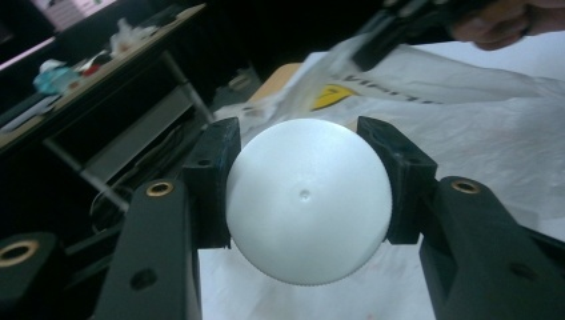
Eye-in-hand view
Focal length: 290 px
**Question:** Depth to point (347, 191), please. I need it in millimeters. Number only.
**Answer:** 78

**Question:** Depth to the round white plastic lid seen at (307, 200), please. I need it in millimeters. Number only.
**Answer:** 77

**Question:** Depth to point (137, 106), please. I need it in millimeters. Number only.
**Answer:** 1613

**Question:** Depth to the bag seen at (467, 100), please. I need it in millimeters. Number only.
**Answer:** 376

